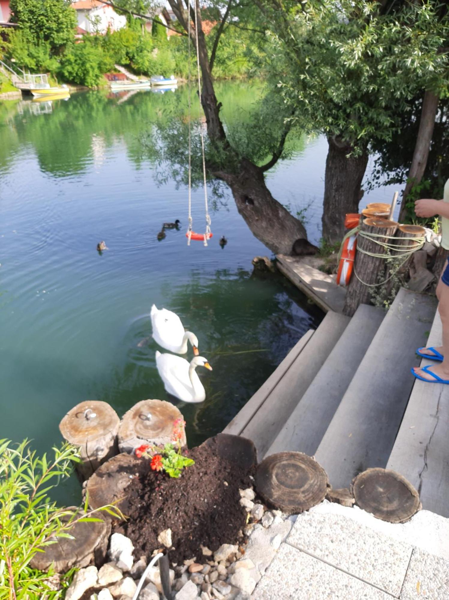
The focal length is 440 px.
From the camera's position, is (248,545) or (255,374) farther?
(255,374)

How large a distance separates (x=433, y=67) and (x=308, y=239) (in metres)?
4.96

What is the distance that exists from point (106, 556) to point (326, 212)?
327 inches

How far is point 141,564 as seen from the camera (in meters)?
2.45

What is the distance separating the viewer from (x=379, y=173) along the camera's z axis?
10.1 m

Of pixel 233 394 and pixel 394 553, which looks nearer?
pixel 394 553

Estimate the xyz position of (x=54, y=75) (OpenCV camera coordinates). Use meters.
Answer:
(-15.82, -20.82, 40.56)

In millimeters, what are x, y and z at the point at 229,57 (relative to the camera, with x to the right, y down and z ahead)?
(134, -6013, 10844)

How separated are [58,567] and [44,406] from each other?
3.92m

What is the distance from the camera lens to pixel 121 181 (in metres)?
15.0

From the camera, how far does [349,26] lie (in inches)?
259

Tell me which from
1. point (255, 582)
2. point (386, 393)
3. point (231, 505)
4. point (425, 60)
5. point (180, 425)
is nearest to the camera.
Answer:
point (255, 582)

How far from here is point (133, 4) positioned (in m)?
9.91

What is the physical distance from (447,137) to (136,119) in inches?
814

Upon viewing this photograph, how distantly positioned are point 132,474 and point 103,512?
0.32m

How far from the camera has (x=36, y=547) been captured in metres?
2.16

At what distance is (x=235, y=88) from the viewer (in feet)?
88.3

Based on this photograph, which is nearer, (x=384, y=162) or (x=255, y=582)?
(x=255, y=582)

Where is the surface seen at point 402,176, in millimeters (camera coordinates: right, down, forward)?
(4003, -2775, 9797)

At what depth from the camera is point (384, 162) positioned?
31.0 feet

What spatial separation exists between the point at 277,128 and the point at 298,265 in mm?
2927

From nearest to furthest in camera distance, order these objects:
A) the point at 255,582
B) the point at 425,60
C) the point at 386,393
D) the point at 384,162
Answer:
1. the point at 255,582
2. the point at 386,393
3. the point at 425,60
4. the point at 384,162

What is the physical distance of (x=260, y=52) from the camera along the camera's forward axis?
9.94 meters
